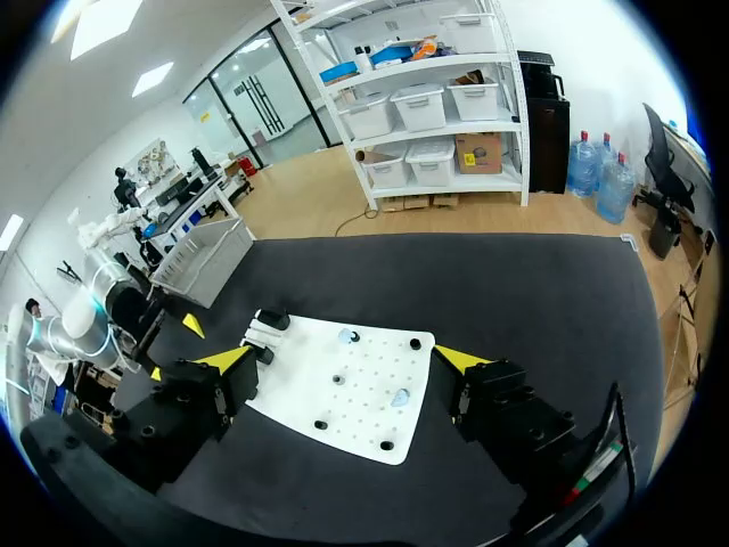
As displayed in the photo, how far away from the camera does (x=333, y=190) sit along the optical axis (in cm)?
234.9

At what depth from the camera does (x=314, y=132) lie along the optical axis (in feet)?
11.008

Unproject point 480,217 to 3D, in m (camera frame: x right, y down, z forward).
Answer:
(0.841, -0.318, 1.383)

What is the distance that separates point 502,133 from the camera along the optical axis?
136.8 cm

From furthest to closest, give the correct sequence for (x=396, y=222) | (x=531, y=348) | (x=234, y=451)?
(x=396, y=222) > (x=234, y=451) > (x=531, y=348)

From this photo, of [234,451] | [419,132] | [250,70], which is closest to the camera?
[234,451]

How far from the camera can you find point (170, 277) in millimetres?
634

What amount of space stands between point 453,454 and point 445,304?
0.183 metres

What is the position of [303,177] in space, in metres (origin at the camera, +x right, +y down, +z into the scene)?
(-0.612, -1.160, 2.963)

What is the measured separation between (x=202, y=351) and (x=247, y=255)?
0.863 feet

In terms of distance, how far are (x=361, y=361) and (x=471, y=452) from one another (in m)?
0.170

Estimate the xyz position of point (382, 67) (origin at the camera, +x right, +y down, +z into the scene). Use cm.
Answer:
(17.4, -108.7, 98.0)

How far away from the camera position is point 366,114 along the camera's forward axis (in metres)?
1.232

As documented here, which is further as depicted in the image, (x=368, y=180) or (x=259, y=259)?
(x=368, y=180)

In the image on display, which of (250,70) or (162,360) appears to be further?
(250,70)

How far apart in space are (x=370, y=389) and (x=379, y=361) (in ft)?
0.115

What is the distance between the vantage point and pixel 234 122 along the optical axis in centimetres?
335.2

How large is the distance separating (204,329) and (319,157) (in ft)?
10.945

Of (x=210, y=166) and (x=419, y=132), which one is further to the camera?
(x=210, y=166)

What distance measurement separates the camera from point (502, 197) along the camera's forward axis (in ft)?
4.614

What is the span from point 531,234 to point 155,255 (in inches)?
138.16

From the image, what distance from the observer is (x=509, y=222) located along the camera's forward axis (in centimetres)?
125.2

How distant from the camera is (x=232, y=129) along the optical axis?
3.488 metres
